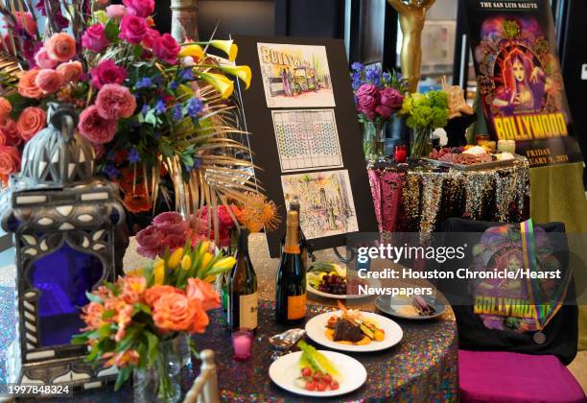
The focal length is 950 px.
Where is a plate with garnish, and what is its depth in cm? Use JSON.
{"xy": [317, 372], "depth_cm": 240.4}
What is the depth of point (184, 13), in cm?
469.1
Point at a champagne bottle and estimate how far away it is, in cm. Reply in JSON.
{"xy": [291, 277], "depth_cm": 272.3}
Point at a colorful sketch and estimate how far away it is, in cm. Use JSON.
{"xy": [295, 76], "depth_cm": 352.0}
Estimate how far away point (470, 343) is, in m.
3.60
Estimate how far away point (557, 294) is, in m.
3.60
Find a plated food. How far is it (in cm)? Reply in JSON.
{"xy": [354, 330], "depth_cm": 261.9}
